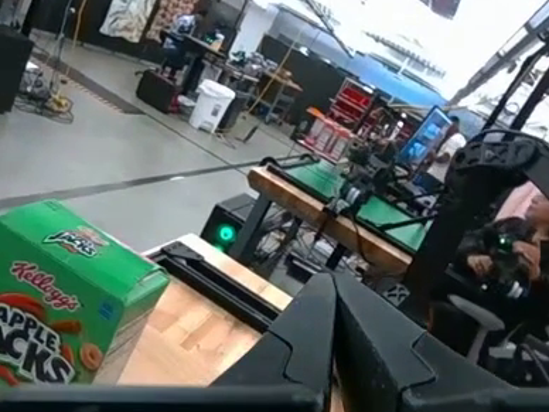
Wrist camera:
Are the camera and the point at (x=45, y=122) less than 5.7 m apart? Answer: yes
camera-to-point at (x=221, y=82) minus camera-to-point at (x=65, y=139)? Answer: About 1.7 m.
What's the depth to the point at (x=331, y=27)? Answer: Around 4.8 m.
What is the depth value of the point at (x=545, y=77)? Answer: 1.5 m, roughly.
Would the point at (x=139, y=307) be more than 0.3 m from the camera in this shot? Answer: no
Report the depth value at the point at (x=266, y=256). Answer: I'd say 2.6 m.
